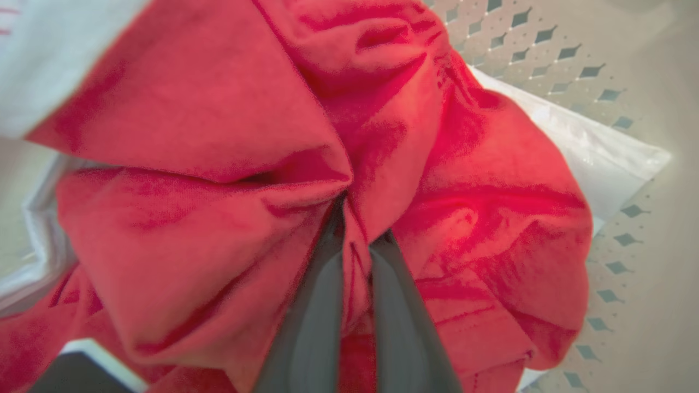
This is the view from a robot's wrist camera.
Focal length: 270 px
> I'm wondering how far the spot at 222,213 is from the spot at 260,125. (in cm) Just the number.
2.7
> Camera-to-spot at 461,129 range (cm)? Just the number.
10.1
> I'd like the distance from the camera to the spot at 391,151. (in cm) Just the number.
8.3
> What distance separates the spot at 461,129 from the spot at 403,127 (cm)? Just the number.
3.2
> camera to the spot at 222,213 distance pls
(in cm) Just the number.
7.4
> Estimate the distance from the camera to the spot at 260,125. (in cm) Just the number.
7.4
